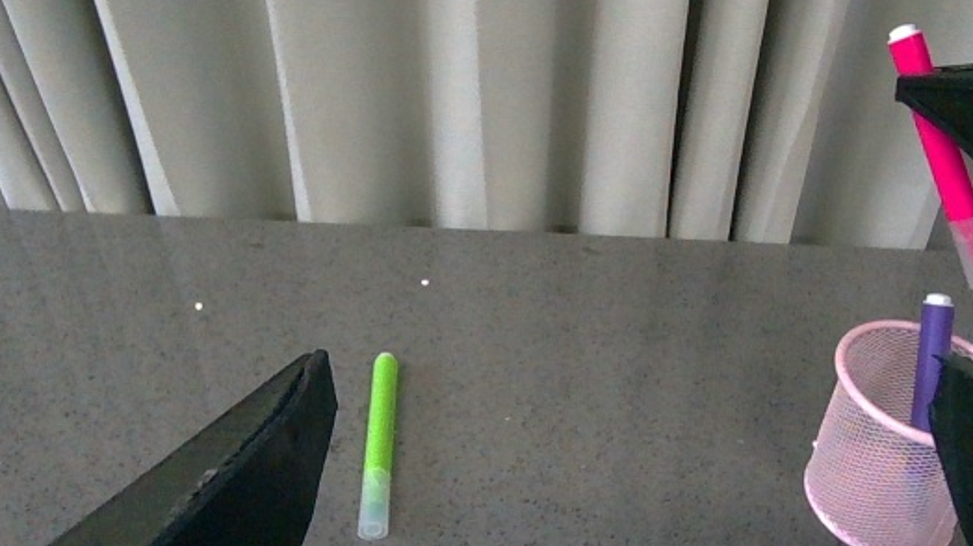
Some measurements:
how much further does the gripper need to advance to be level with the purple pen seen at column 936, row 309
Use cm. 23.9
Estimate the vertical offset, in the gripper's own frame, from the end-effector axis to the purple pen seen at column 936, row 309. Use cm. down: 16.3
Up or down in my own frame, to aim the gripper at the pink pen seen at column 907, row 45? down
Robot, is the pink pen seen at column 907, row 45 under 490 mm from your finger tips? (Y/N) Y.
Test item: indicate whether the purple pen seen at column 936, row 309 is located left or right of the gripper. right
